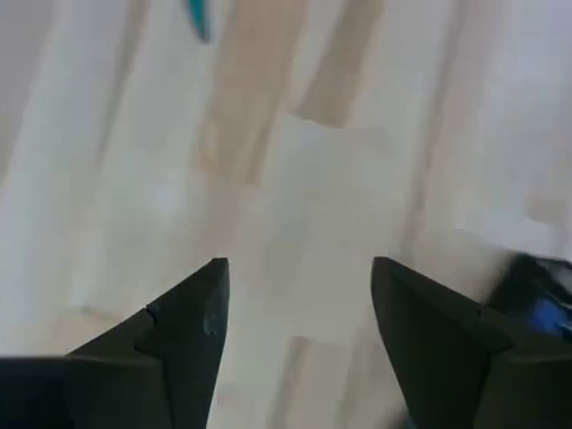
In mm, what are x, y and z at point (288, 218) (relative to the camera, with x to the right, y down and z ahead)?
(2, 3, 242)

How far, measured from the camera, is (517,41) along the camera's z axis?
27.4 cm

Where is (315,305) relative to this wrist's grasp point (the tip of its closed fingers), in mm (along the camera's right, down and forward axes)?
(12, 39, 137)

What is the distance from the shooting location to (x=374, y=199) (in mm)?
253

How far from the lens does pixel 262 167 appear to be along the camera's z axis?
0.238 m

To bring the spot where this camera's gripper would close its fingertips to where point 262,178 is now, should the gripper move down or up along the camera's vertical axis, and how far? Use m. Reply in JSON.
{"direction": "up", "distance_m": 0.041}

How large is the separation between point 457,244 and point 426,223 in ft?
0.090

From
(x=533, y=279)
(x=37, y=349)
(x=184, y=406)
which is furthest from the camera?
(x=533, y=279)

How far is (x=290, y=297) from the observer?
243 millimetres

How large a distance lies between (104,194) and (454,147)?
0.225 meters

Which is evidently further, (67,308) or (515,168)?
(515,168)

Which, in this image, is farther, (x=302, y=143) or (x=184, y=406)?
(x=302, y=143)

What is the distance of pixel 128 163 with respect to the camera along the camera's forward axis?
222 millimetres

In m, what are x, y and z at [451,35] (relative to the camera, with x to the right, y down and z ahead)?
(0.111, -0.121, 0.263)

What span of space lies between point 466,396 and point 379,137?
20.6cm

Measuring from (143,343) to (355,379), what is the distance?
0.726 ft

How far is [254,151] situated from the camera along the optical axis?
237 mm

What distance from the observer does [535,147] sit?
0.912 ft

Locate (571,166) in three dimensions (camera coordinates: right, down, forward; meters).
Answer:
(0.205, -0.035, 0.285)

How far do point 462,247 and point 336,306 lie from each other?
97 mm

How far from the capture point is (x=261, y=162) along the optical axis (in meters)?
0.238

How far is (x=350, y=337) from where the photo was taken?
9.91 inches

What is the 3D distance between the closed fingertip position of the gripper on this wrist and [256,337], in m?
0.144

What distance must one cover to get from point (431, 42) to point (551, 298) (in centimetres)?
18.1

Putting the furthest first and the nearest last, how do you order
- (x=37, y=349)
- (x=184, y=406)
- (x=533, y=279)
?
(x=533, y=279) > (x=37, y=349) > (x=184, y=406)

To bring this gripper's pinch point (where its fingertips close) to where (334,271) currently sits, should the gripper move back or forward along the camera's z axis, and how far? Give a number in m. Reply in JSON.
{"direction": "forward", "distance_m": 0.139}
